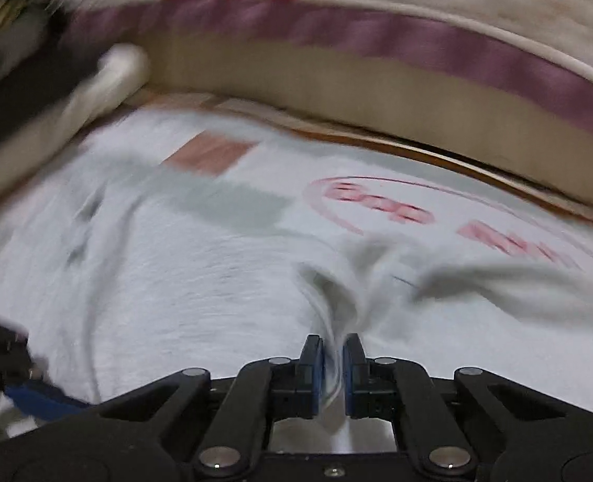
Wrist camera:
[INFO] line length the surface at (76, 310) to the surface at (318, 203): 7.7 inches
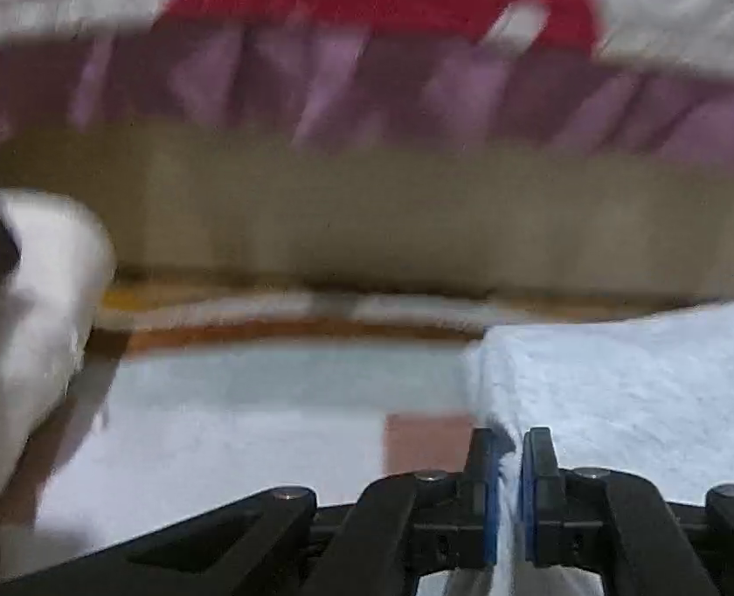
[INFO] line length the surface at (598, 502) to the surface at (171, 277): 9.9 inches
